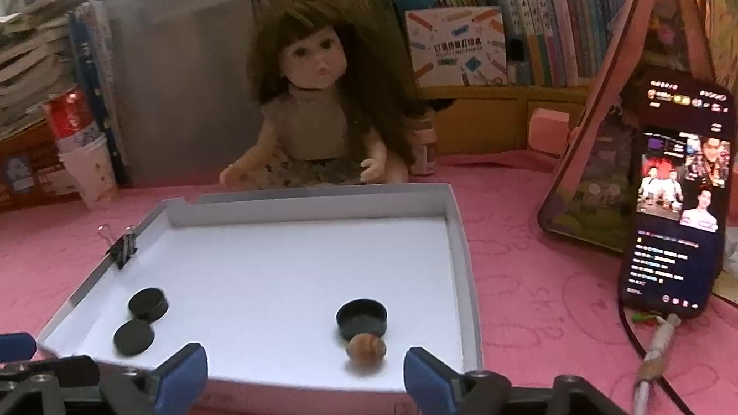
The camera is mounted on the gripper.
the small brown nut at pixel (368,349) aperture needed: 2.2 cm
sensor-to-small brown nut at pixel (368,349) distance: 24.2 cm
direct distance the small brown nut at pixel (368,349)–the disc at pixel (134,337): 17.4 cm
